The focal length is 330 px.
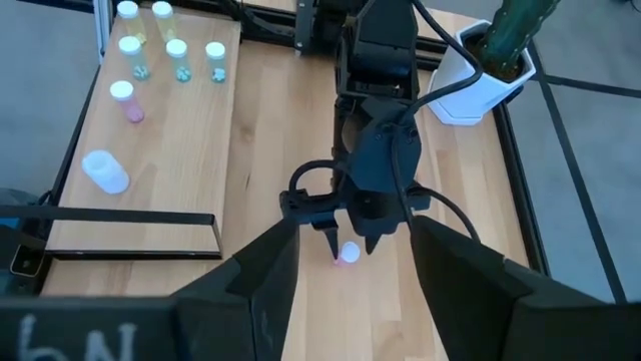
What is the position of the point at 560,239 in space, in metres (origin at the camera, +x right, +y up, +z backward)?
(1.260, -0.322, -1.666)

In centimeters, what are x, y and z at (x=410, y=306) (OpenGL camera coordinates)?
(13.6, -19.3, -48.1)

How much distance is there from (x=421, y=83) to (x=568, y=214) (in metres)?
1.625

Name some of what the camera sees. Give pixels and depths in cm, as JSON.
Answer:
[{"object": "pale pinkish cap", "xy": [349, 254], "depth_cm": 42.9}]

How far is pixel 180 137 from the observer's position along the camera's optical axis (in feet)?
1.516

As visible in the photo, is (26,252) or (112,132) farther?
(112,132)

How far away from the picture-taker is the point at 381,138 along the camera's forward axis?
0.874 feet

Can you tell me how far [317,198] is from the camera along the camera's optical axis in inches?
14.98

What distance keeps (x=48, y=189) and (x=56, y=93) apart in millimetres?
1278

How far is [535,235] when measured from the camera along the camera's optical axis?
1.846ft

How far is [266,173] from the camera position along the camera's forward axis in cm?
51.8

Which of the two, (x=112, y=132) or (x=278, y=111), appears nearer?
(x=112, y=132)

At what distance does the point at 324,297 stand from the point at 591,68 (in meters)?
2.905

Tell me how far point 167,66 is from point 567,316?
0.570 m

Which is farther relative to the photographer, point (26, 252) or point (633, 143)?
point (633, 143)

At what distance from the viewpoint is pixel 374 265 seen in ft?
1.623

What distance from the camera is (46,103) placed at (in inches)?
53.36

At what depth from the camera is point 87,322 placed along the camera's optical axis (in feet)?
0.111
